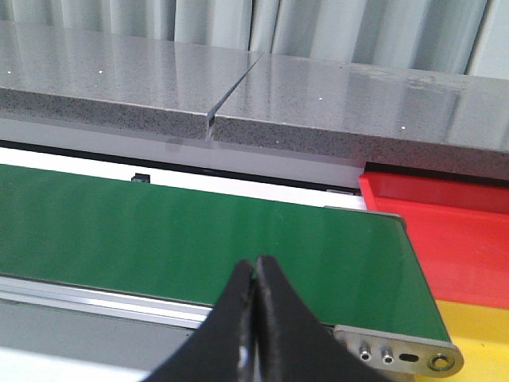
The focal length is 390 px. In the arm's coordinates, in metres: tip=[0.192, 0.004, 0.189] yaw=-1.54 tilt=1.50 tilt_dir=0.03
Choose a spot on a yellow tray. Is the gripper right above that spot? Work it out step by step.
Yellow tray: pixel (478, 328)
Going straight down, the gripper lands: below the picture
Gap right in the picture ≈ 0.198 m
Gap up in the picture ≈ 0.162 m
Picture right, in the arm's axes = (cos(yaw), sin(yaw)) = (cos(-1.54), sin(-1.54)) = (0.031, -1.000)
Picture up, in the arm's axes = (-sin(yaw), cos(yaw)) = (1.000, 0.031)
Move = gap right * picture right + gap up * picture up = 0.198 * (0.031, -1.000) + 0.162 * (1.000, 0.031) = (0.168, -0.193) m
New position = tip + move = (0.192, 0.004) + (0.168, -0.193) = (0.360, -0.189) m
Length of the move = sqrt(0.168^2 + (-0.193)^2) = 0.256 m
Lined up (within 0.02 m)? 0.256 >= 0.02, so no
